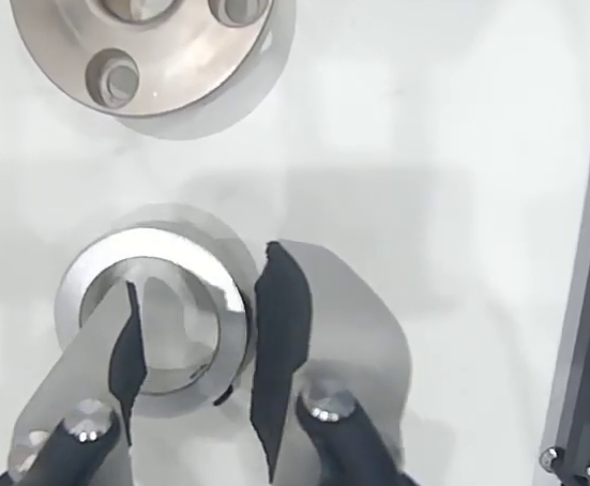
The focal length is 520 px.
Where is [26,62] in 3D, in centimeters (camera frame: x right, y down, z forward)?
(-6.9, -4.6, 12.5)

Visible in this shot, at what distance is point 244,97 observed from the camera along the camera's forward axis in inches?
4.88

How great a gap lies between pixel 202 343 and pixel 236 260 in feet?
0.076

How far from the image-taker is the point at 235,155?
126mm

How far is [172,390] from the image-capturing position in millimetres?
126

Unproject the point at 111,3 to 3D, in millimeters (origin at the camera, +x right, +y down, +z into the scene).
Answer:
(-38, -50, 105)

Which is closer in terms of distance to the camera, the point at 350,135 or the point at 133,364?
the point at 133,364

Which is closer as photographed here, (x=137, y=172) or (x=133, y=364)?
(x=133, y=364)

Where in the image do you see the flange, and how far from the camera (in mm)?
(54, 13), 99 mm

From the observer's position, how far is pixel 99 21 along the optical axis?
0.099m

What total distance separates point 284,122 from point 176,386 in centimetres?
7.1

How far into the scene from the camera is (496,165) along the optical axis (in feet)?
0.406

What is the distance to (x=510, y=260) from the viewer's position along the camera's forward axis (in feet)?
0.416

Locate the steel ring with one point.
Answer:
(168, 246)

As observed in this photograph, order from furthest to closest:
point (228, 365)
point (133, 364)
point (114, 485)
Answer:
1. point (228, 365)
2. point (133, 364)
3. point (114, 485)

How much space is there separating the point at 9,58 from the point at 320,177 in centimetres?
8.4

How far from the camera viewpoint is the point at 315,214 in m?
0.127

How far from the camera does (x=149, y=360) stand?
134 mm

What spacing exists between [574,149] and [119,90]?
10.0 centimetres
